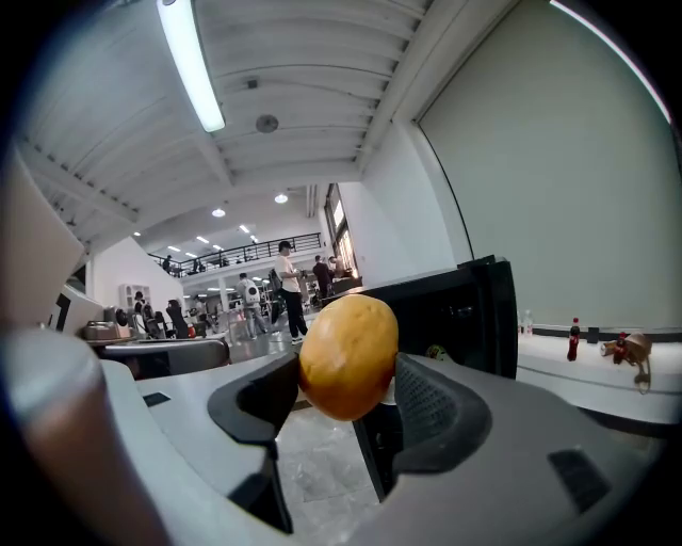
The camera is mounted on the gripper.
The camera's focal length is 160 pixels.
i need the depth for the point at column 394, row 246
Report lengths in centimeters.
218
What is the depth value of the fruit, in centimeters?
8
